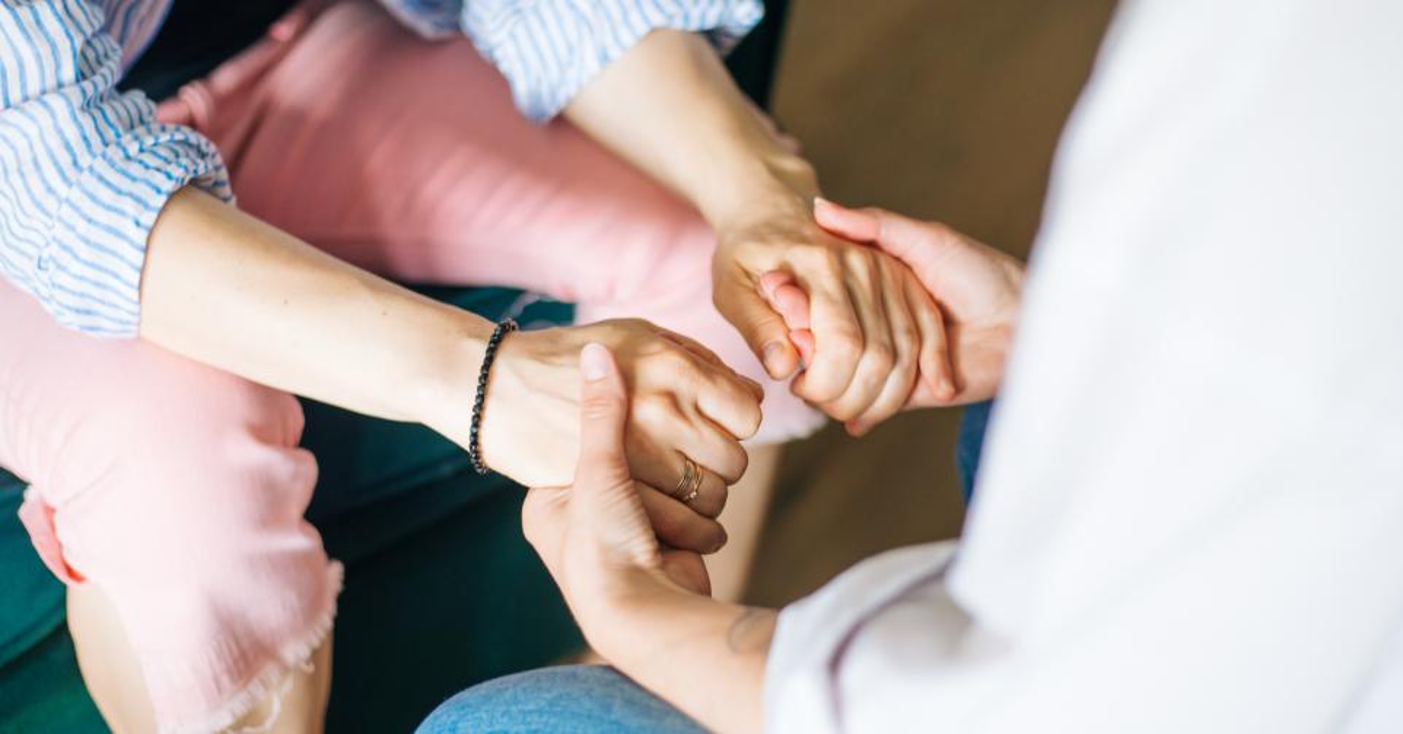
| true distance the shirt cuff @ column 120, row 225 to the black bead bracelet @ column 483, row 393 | 7 inches. |
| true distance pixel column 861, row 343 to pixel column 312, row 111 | 13 inches. |
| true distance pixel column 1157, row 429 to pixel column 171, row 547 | 17 inches. |
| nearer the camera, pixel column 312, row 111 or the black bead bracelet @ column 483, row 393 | The black bead bracelet @ column 483, row 393. |
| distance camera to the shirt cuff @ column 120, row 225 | 27 inches. |
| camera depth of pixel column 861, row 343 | 29 inches. |
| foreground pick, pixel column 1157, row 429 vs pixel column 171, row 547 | Pixel column 1157, row 429. |
